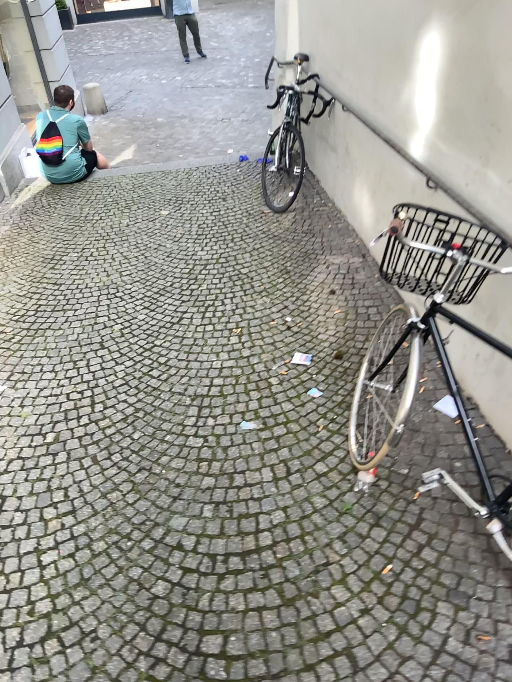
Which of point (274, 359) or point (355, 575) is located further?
point (274, 359)

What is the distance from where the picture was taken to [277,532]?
210 centimetres

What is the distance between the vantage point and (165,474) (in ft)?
7.82

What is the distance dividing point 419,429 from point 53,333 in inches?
84.7

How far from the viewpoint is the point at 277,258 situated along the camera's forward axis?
3939mm

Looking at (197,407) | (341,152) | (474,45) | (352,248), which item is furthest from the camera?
(341,152)

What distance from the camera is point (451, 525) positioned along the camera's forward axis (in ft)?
6.66

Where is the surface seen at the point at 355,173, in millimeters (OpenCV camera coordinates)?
(706, -1136, 3990)

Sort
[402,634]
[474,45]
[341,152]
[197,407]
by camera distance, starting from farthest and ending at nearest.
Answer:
[341,152] → [197,407] → [474,45] → [402,634]

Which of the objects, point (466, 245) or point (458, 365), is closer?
point (466, 245)

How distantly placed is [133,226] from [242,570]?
3.27m

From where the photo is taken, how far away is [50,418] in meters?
2.71

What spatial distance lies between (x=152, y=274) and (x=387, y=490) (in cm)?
233

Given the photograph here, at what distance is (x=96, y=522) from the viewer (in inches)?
86.7

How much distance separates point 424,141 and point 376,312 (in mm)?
960

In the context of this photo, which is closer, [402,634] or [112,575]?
[402,634]

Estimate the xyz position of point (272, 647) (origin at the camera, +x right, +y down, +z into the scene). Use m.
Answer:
(0.05, 0.98, 1.76)

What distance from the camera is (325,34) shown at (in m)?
4.13

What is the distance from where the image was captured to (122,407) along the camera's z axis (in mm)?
2754

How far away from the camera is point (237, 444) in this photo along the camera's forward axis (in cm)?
249

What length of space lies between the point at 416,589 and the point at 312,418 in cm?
89

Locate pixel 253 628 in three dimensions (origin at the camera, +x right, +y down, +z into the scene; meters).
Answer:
(0.00, 0.95, 1.81)

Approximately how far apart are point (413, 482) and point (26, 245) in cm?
352
